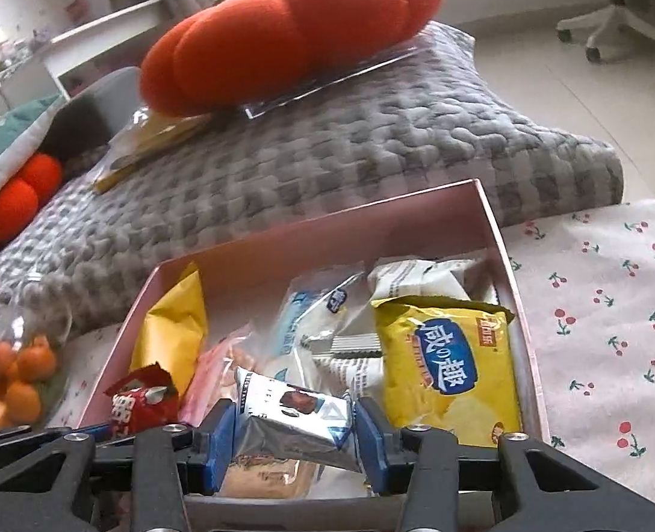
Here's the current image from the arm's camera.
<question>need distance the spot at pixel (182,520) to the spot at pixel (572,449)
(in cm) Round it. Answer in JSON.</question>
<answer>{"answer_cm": 18}</answer>
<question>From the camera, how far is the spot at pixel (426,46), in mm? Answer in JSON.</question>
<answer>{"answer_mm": 494}</answer>
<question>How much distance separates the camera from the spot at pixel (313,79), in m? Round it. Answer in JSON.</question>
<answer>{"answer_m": 0.43}</answer>
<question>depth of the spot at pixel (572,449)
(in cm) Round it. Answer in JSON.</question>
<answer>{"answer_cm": 17}</answer>
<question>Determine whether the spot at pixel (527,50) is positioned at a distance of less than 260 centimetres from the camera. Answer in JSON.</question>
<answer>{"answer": true}</answer>
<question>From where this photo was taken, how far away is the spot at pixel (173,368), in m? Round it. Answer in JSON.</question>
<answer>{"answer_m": 0.24}</answer>
